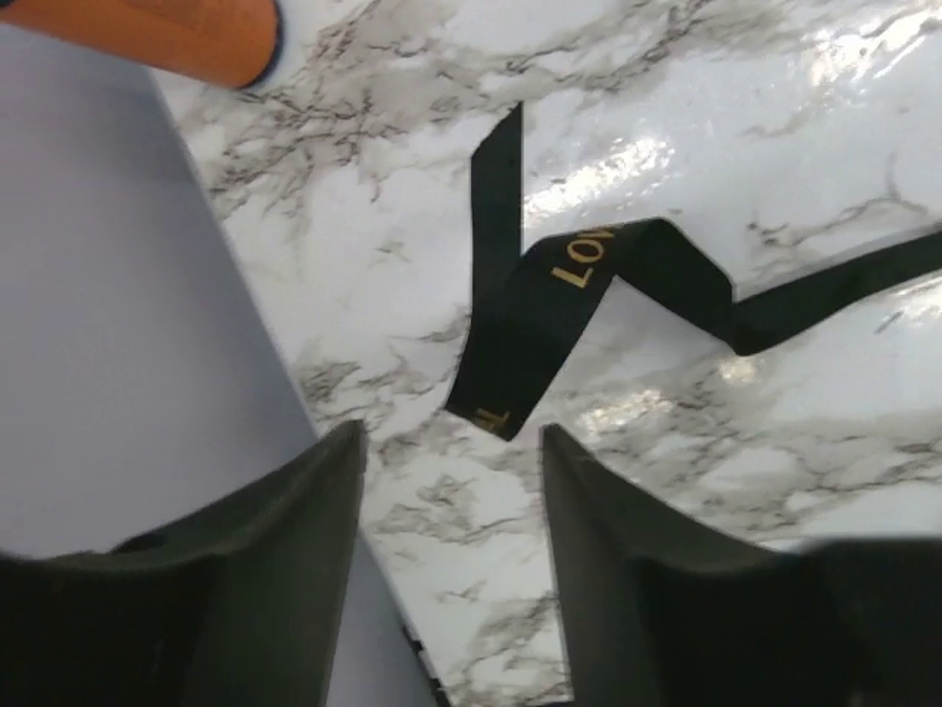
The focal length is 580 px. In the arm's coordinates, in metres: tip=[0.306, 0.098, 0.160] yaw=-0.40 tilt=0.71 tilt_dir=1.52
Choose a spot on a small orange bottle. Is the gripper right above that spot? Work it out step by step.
Small orange bottle: pixel (224, 43)
Going straight down, the gripper lands at: (546, 339)
Offset right in the picture ~ -0.136 m
Offset up in the picture ~ 0.134 m
Picture right, in the arm's axes = (cos(yaw), sin(yaw)) = (cos(-0.40), sin(-0.40)) = (0.921, -0.389)
Picture up, in the arm's axes = (-sin(yaw), cos(yaw)) = (0.389, 0.921)
Move = offset right * picture right + offset up * picture up = -0.136 * (0.921, -0.389) + 0.134 * (0.389, 0.921) = (-0.073, 0.176) m
New position = tip + move = (0.306, 0.098) + (-0.073, 0.176) = (0.233, 0.274) m
Length of the move = sqrt((-0.073)**2 + 0.176**2) = 0.191 m
Lined up (within 0.02 m)? 0.191 >= 0.02, so no
